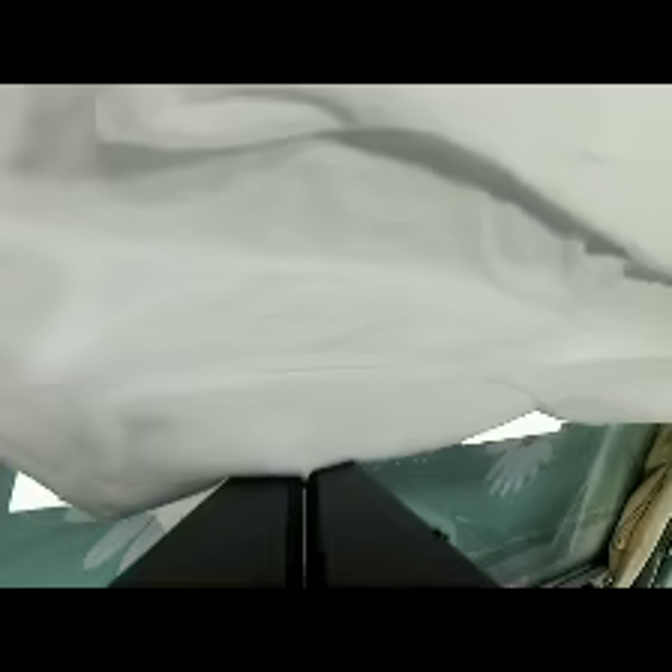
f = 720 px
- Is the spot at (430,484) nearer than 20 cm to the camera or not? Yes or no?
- No
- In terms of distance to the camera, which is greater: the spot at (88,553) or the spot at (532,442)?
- It's the spot at (532,442).
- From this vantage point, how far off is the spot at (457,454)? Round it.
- Depth: 47 cm.
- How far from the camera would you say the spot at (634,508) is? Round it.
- About 76 cm.
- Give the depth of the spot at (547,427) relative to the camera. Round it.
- Its depth is about 55 cm.
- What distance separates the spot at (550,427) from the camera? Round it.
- I'd estimate 55 cm.
